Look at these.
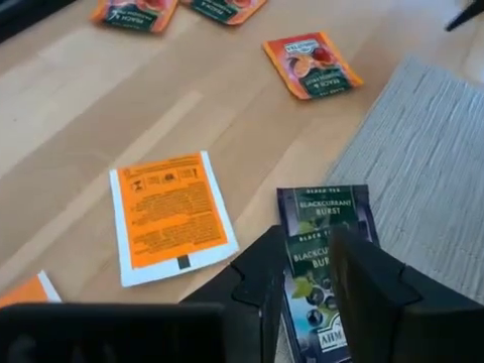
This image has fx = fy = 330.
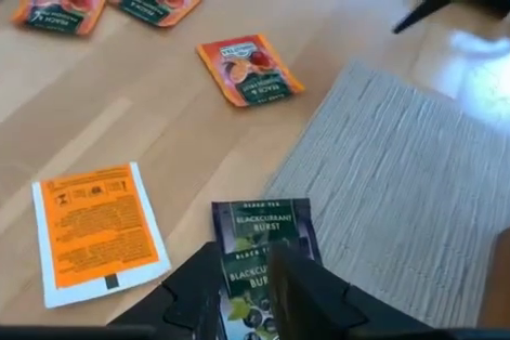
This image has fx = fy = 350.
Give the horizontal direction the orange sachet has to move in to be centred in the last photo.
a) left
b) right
b
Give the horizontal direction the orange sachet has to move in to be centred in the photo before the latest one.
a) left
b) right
b
